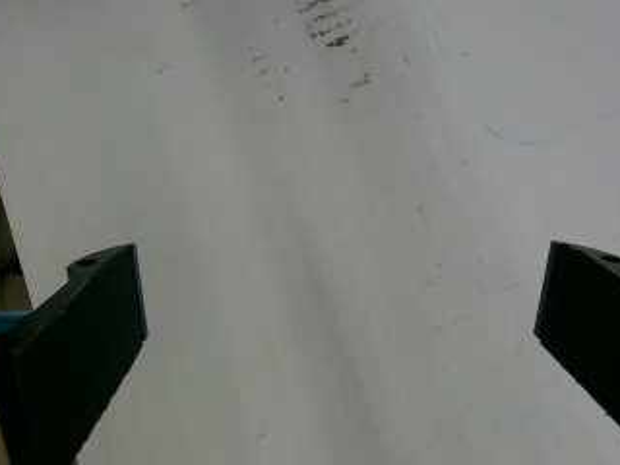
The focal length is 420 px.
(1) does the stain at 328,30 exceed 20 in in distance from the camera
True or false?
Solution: False.
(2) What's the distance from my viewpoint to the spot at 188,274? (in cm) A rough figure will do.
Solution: It's 25 cm away.
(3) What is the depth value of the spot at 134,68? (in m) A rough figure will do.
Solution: About 0.27 m from the camera.
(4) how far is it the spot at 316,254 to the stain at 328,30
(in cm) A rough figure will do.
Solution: It's about 15 cm.
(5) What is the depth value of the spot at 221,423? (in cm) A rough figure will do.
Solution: About 23 cm from the camera.
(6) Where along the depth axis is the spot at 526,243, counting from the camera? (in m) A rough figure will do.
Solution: Around 0.26 m.
